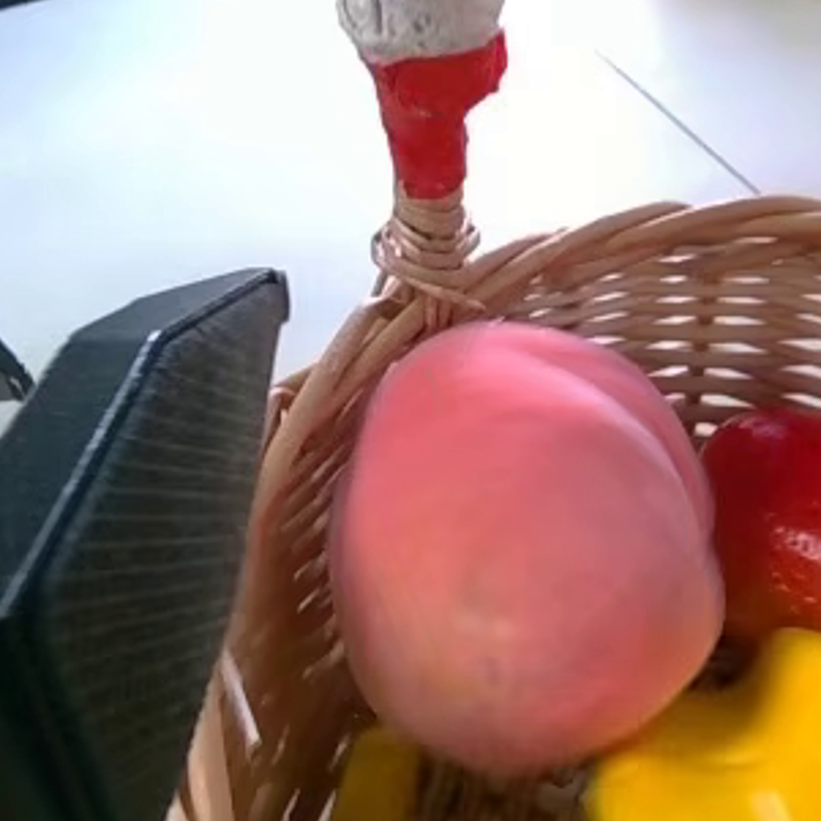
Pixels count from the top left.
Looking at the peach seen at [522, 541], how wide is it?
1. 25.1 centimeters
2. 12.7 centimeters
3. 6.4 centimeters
3. 6.4 centimeters
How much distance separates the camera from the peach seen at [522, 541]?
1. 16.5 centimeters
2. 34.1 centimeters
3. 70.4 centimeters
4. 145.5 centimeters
1. 16.5 centimeters
